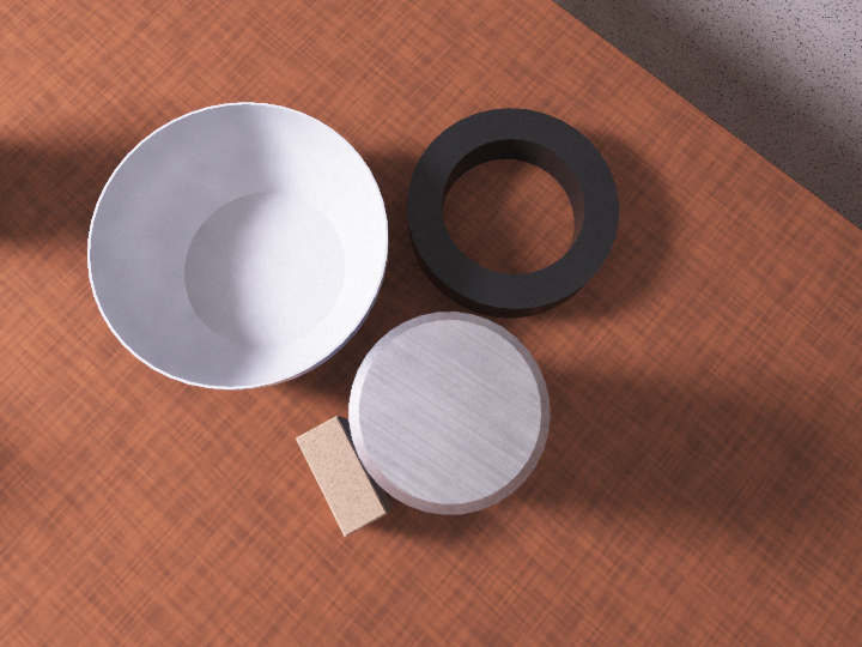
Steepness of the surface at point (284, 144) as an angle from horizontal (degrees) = 62 deg
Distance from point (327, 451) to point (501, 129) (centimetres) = 19 centimetres
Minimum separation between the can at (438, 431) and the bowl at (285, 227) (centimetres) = 2 centimetres
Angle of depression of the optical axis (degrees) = 79 deg
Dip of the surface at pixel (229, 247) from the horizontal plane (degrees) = 0 deg
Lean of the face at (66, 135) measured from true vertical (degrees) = 90 deg
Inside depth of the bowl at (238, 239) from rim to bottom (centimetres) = 5 centimetres
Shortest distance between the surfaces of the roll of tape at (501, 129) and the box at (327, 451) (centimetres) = 9 centimetres
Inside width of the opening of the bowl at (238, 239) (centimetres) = 14 centimetres
